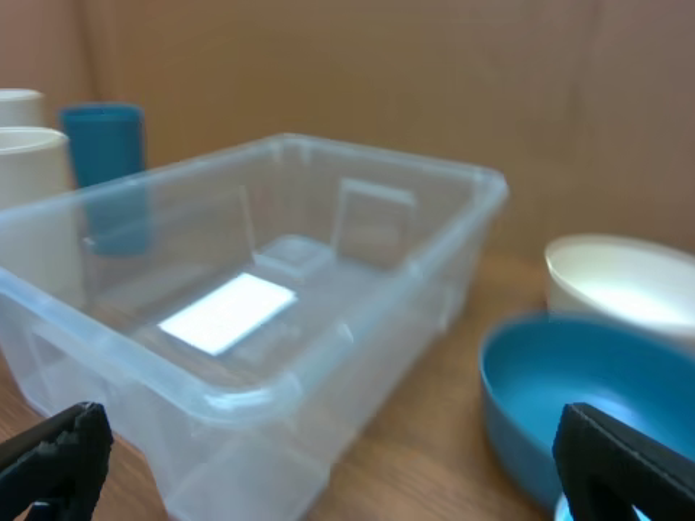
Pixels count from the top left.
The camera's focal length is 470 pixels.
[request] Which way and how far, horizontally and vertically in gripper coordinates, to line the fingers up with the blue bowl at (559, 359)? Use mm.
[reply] right by 183 millimetres / down by 155 millimetres
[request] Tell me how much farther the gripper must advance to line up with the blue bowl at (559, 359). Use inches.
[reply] 9 inches
